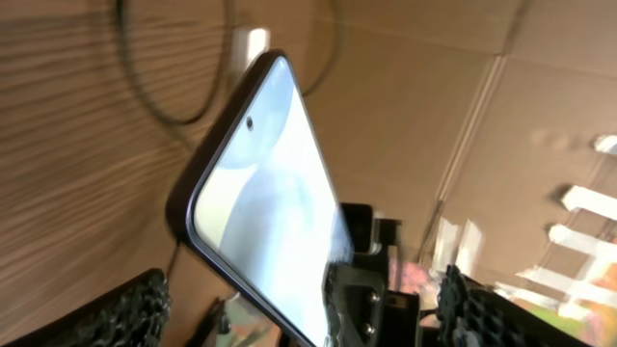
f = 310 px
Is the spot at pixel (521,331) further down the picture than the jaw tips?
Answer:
Yes.
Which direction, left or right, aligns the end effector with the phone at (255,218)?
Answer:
I'm going with left.
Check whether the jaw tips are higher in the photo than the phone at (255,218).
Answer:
No.
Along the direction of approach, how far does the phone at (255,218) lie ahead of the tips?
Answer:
Something like 12 millimeters.
